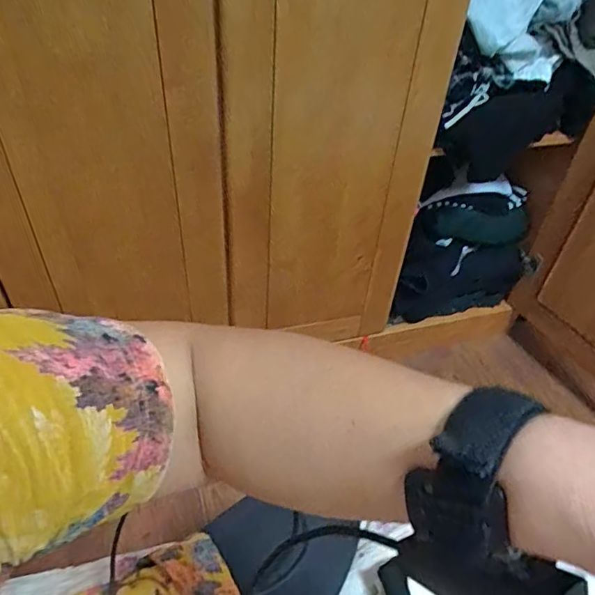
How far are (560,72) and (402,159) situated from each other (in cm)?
36.4

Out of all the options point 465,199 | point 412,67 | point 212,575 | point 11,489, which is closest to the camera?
point 11,489

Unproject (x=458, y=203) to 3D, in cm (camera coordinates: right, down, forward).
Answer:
(36.7, -21.5, 116.9)

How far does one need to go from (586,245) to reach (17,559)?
1188 mm

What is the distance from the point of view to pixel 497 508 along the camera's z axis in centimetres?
17.2

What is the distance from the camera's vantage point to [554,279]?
1214 millimetres

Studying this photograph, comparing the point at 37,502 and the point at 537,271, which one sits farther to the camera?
the point at 537,271

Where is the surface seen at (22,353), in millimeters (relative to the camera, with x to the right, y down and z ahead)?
(-104, 21, 193)

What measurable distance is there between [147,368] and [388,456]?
0.359 feet

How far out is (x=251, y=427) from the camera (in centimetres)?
23.2

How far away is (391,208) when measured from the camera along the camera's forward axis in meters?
1.00

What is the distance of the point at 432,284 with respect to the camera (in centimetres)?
125.9

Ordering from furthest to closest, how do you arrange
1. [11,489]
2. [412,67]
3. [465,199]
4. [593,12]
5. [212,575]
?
1. [465,199]
2. [593,12]
3. [412,67]
4. [212,575]
5. [11,489]

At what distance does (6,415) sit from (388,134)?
86.0cm

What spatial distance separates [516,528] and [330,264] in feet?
2.90

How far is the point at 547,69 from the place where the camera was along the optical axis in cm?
98.5

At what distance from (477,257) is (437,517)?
45.03 inches

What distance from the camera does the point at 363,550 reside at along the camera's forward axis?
1.988 feet

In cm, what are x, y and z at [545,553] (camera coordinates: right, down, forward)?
(8.2, 8.4, 16.8)

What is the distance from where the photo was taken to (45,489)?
190 millimetres

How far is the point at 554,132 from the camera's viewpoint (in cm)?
103.5

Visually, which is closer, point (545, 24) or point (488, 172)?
point (545, 24)
